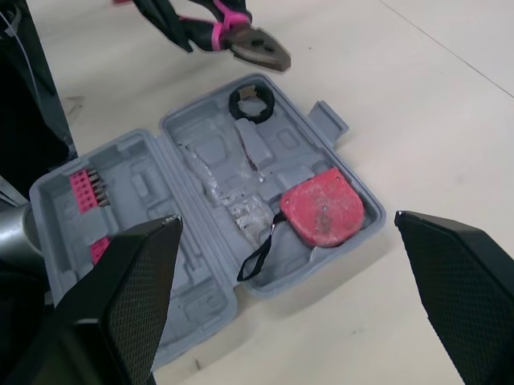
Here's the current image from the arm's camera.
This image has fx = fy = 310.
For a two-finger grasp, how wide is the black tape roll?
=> 4.5 cm
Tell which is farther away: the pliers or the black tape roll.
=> the black tape roll
